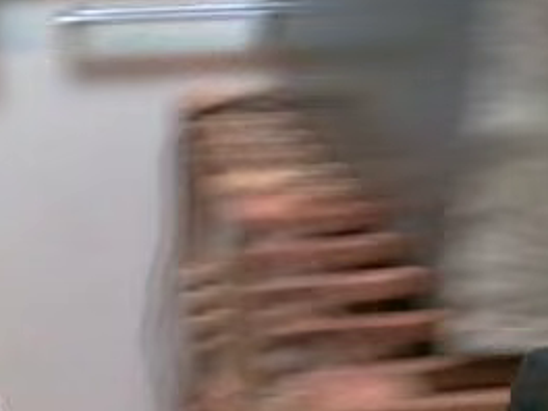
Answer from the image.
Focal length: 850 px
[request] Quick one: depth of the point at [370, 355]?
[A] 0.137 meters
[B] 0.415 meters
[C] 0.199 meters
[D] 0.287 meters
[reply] B
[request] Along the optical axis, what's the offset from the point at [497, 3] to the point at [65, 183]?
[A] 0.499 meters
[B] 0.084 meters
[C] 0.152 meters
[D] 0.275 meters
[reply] A
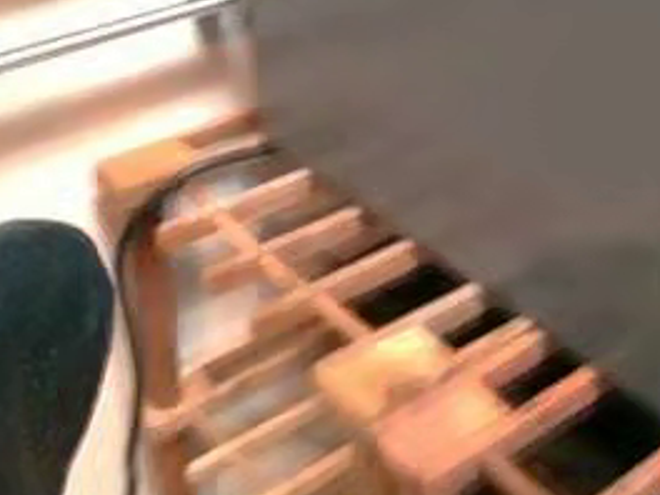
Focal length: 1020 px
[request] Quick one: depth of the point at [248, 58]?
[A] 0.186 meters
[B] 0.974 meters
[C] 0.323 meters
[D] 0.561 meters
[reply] D
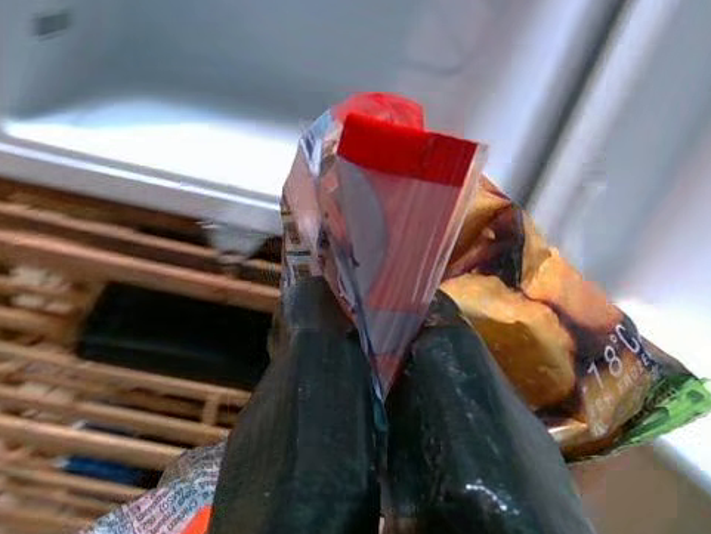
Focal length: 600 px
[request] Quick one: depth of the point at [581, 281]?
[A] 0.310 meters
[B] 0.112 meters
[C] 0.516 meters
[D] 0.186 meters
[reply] B
